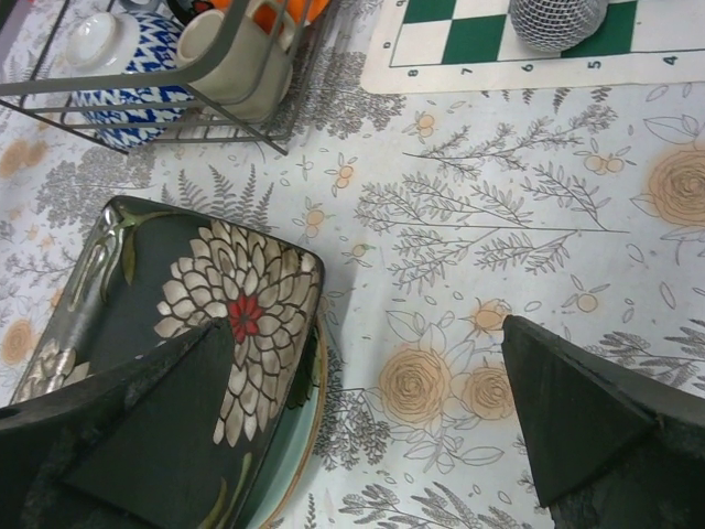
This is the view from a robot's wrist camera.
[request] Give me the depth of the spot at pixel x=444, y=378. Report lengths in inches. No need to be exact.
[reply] 10 in
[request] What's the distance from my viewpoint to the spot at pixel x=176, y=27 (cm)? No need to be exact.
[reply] 37 cm
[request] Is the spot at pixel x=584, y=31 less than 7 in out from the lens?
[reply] No
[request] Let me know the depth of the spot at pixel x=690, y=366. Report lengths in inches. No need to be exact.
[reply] 8 in
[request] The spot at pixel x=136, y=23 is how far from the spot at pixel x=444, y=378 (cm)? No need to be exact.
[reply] 33 cm
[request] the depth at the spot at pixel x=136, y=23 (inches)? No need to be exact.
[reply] 14 in
